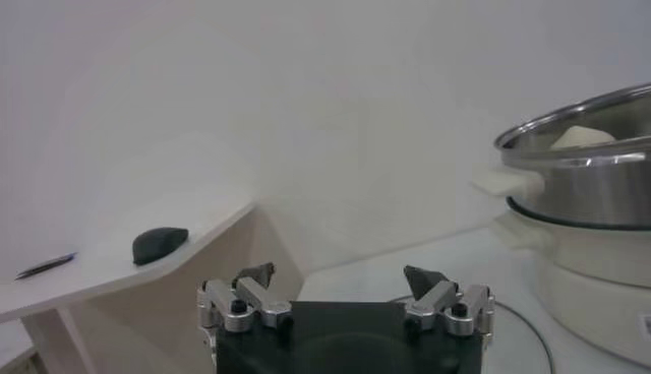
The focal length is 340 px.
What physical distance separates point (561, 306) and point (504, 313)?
0.084m

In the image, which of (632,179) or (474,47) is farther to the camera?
(474,47)

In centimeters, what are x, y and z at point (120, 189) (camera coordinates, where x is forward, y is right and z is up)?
(82.7, -51.4, -0.3)

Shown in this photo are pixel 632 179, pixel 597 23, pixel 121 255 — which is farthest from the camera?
pixel 121 255

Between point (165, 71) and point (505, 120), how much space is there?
0.722 meters

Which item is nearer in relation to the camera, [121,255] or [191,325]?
[121,255]

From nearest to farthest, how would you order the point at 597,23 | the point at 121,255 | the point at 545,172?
the point at 545,172 → the point at 597,23 → the point at 121,255

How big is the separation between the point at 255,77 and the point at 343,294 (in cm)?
47.8

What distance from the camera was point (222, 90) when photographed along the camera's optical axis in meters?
0.727

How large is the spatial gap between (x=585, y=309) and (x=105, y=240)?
39.42 inches

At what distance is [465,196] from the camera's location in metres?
0.694

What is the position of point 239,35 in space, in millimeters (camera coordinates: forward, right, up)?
(691, -182, 318)

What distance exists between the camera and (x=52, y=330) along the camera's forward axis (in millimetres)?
768

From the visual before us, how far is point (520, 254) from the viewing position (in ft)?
1.832

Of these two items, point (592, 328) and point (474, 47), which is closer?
point (592, 328)

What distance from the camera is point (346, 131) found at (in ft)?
2.311

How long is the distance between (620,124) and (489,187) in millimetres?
243

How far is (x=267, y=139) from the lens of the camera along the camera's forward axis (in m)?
0.737

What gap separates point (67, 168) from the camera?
2.746 ft

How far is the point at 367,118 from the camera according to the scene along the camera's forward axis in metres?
0.691

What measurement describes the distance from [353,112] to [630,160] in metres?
0.489

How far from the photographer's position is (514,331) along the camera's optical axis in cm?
41.0

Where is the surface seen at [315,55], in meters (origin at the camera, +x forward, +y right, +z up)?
(0.677, -0.023, 0.269)
